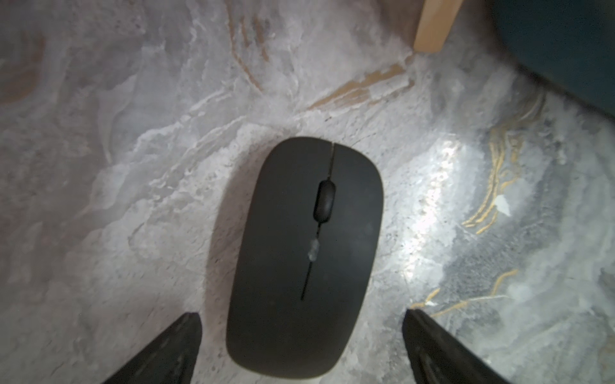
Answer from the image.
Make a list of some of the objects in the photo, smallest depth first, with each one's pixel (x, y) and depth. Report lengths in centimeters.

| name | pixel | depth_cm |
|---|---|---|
| wooden leg | [438, 17] | 8.2 |
| black computer mouse | [306, 258] | 9.2 |

